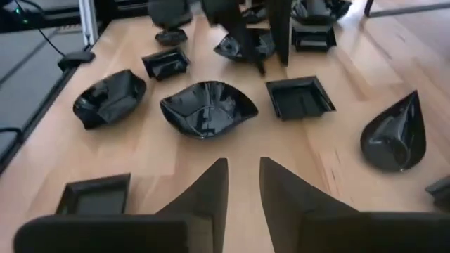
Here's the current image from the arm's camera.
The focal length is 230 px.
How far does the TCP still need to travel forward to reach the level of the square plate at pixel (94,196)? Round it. about 8 centimetres
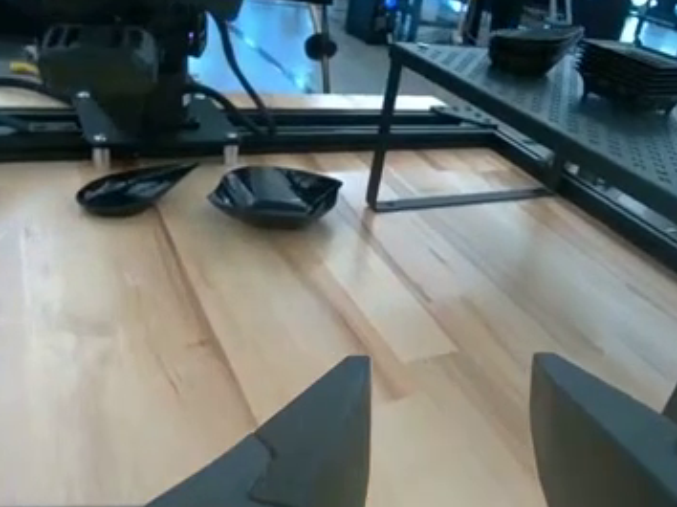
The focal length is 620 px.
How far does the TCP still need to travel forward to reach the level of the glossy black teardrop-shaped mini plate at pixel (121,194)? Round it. about 35 centimetres
